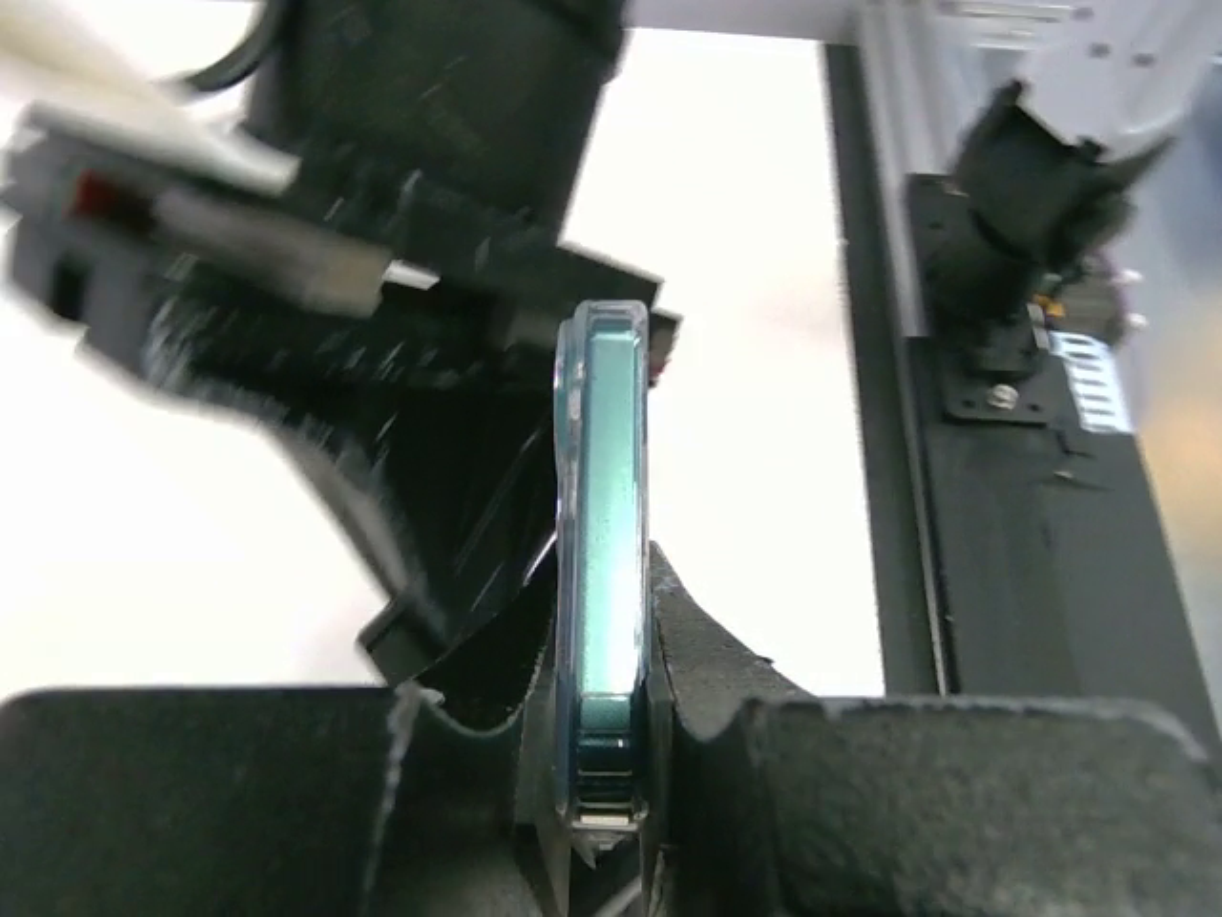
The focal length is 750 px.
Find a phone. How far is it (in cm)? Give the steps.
Pixel: (602, 442)
Opposite edges: (558, 574), (646, 574)
Apparent size = 646 - 558 = 88 px
Physical size ≈ 1.2 cm
Depth = focal length * physical size / apparent size = 750 * 1.2 / 88 = 10.2 cm
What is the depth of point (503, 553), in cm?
16.0
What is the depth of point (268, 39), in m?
0.108
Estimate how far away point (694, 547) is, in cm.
40.9
